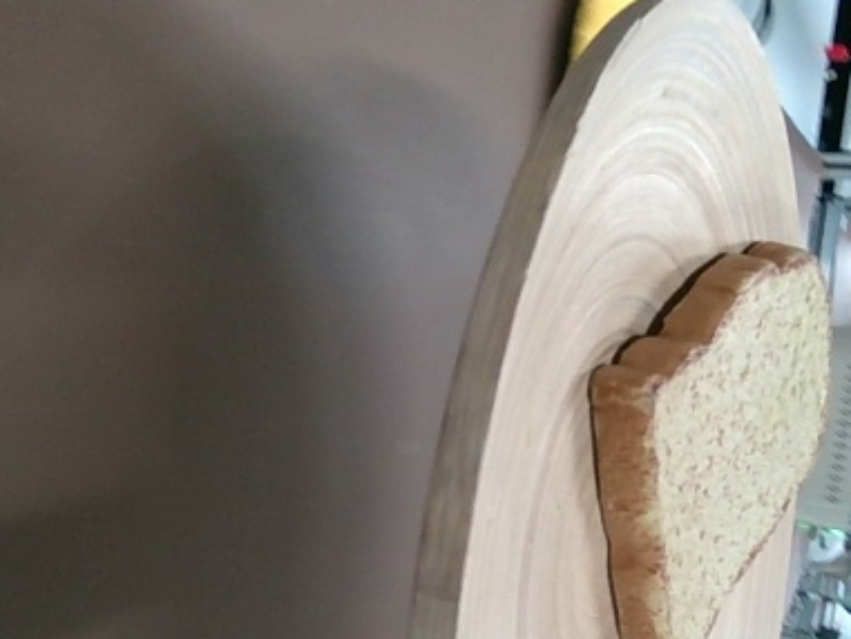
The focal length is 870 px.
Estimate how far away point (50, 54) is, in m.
0.206
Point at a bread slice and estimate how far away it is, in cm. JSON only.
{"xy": [711, 405], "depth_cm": 25.4}
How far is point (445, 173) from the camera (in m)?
0.383
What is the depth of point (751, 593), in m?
0.343
